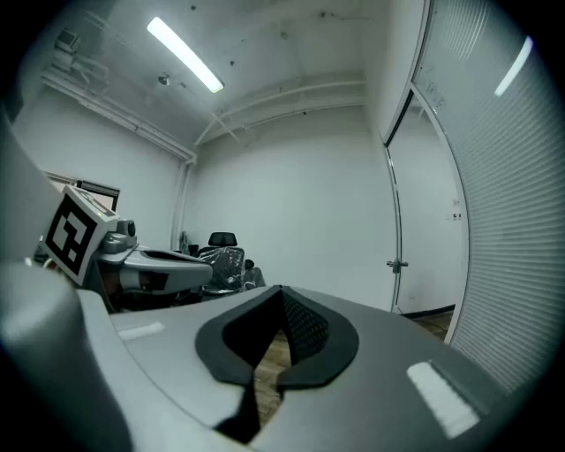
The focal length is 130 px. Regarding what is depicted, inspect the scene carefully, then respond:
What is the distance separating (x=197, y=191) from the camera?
2.414 meters

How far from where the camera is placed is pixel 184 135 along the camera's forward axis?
6.783ft

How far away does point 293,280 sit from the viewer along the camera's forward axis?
1.661 m

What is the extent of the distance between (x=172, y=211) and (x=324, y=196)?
267.7cm

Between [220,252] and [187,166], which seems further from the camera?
[187,166]

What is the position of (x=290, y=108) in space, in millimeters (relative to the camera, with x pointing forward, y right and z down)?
(1735, 101, -1852)

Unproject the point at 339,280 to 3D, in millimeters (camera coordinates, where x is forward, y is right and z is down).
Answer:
(1492, 682, 690)

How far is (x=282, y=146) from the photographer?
1952 millimetres

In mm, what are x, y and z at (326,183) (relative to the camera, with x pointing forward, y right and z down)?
(1679, 563, -540)

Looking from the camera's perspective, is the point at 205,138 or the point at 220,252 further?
the point at 205,138

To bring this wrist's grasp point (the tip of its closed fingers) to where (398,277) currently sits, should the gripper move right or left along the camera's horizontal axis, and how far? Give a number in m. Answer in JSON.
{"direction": "right", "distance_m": 1.213}

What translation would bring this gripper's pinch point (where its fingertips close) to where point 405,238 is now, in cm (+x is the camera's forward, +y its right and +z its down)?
(92.9, 120.4, 9.3)

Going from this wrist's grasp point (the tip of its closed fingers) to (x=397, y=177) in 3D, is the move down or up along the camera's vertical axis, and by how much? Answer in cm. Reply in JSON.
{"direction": "up", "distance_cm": 55.8}

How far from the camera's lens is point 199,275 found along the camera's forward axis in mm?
133

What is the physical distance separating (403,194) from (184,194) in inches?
135.79

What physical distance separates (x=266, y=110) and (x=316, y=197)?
168.8cm

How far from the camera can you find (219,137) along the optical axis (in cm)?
246.7

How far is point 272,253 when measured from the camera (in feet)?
5.876

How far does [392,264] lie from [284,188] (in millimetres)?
1556

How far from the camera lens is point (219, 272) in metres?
1.302

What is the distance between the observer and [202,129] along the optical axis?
82.11 inches

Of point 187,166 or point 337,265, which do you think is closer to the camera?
point 337,265

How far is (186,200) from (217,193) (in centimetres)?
83.2

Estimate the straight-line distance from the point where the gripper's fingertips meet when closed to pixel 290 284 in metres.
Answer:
1.737

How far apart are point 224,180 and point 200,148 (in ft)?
4.342
